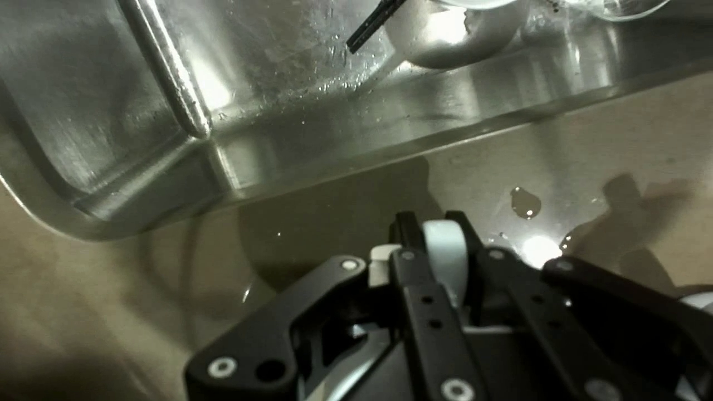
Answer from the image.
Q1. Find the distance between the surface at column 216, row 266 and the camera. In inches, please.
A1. It's 8.0 in away.

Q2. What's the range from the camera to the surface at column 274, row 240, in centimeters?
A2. Estimated at 19.7 cm.

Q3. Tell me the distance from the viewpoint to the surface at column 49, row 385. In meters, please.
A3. It's roughly 0.232 m from the lens.

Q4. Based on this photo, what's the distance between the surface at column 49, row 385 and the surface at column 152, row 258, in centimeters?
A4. It's about 11.1 cm.

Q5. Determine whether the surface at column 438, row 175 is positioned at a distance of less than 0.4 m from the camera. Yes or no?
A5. Yes.

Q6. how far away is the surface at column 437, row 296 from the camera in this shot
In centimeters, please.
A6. It's roughly 9.8 cm from the lens.

